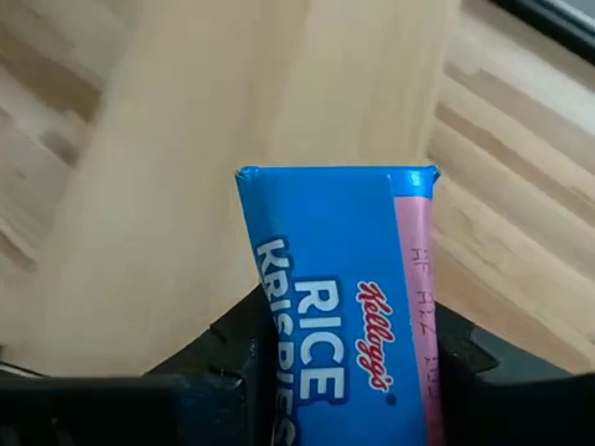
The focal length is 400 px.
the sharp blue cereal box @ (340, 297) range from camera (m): 0.070
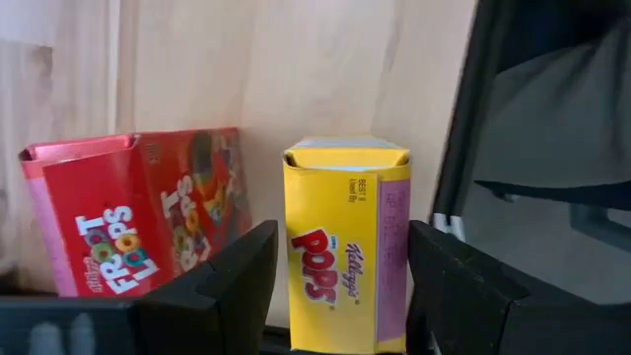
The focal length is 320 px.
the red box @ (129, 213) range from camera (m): 0.105
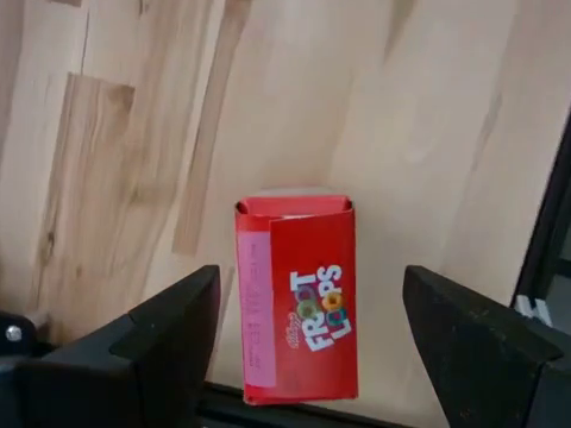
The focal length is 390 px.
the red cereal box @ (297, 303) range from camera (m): 0.131
